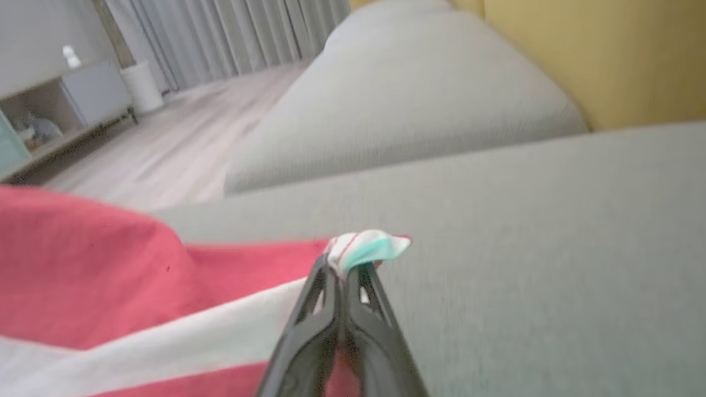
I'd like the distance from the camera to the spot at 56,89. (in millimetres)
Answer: Approximately 2360 millimetres
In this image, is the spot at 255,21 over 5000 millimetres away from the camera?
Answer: No
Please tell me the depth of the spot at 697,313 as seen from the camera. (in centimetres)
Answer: Approximately 17.9 centimetres
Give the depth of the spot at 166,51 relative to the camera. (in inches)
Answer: Approximately 147.0 inches
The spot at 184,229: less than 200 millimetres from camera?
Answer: No
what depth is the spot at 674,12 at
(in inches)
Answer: Approximately 16.5 inches
